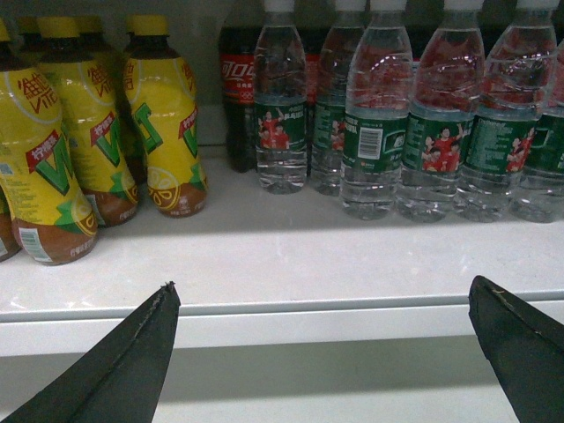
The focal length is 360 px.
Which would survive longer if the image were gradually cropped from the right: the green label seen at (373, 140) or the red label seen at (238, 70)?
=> The red label.
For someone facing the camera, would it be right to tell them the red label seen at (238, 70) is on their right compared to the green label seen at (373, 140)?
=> Yes.
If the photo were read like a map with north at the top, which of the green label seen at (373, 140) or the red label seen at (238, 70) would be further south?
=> The green label.
